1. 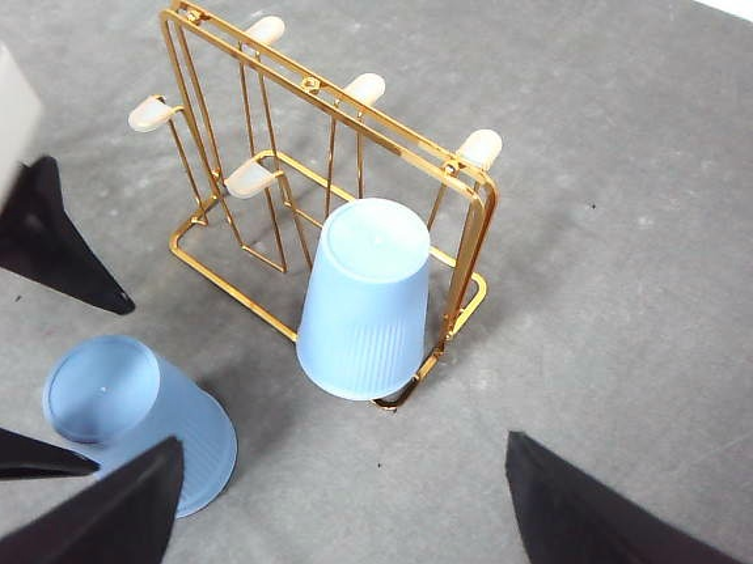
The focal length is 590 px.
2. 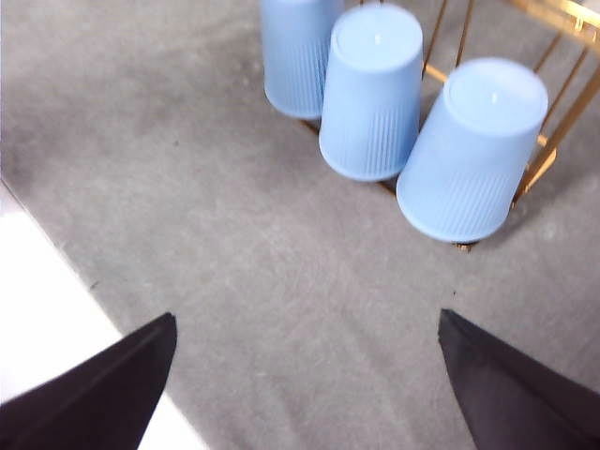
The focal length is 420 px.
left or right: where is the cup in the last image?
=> right
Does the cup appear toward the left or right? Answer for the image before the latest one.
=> left
